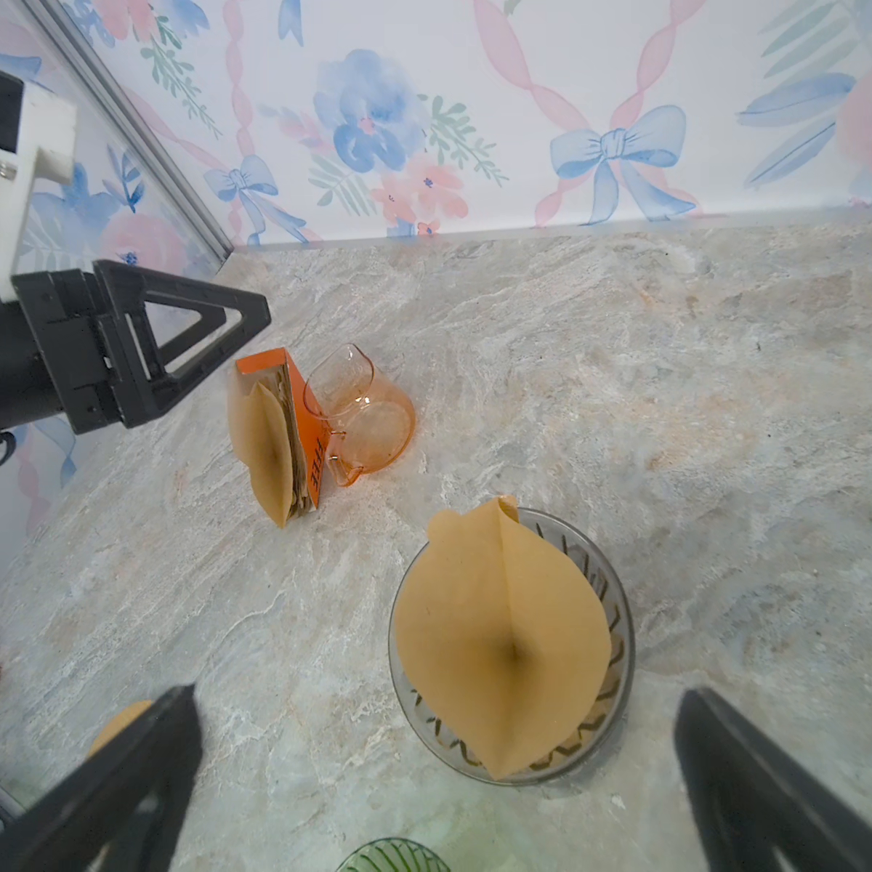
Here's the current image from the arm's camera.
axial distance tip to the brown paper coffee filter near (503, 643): 13 cm.
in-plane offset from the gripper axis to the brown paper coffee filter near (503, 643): 4 cm right and 13 cm down.
